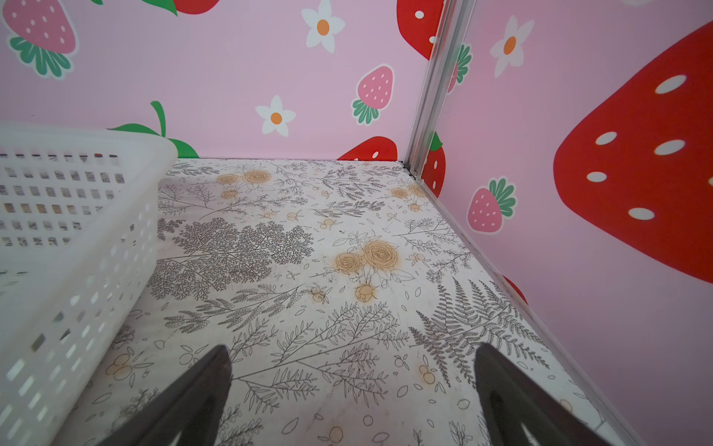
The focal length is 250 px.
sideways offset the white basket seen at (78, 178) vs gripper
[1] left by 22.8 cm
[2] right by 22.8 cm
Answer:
[1]
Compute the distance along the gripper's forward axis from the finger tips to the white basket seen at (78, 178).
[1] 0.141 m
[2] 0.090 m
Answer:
[1]
